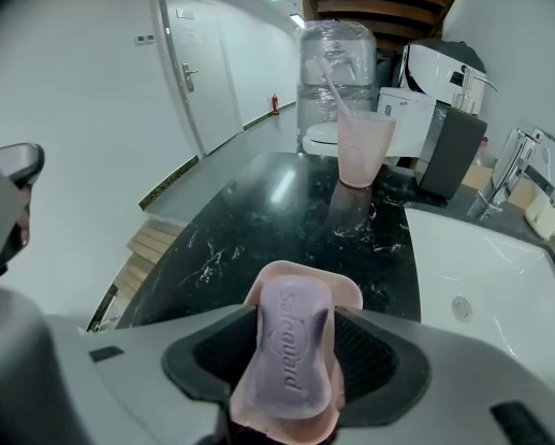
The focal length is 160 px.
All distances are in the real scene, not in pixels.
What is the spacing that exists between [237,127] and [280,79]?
2130 millimetres

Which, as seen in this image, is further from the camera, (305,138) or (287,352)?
(305,138)

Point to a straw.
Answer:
(334, 86)

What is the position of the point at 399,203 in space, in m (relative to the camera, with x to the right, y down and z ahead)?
(0.168, -0.028, 0.186)

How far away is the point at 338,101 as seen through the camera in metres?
0.168

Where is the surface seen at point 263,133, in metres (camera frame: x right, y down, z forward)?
(-0.238, -1.389, 2.376)

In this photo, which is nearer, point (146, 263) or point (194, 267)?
point (194, 267)

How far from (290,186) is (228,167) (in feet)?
5.442

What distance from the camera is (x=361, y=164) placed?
0.194 m

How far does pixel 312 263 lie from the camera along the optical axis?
14.8 centimetres

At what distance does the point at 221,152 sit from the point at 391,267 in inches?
91.12

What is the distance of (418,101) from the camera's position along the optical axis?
47.0 centimetres

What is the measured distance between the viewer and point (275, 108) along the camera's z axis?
3.215m

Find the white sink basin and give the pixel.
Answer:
(490,282)

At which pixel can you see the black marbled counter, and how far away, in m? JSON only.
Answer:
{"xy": [274, 212], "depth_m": 0.206}

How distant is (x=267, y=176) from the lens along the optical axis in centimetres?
26.9

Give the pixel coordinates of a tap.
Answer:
[514, 163]

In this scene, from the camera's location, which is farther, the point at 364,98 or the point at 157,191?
the point at 157,191

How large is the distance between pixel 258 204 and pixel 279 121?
316.5 cm

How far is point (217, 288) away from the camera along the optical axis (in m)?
0.144

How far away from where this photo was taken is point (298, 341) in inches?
2.90

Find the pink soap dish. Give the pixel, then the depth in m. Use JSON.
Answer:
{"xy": [344, 286], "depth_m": 0.115}
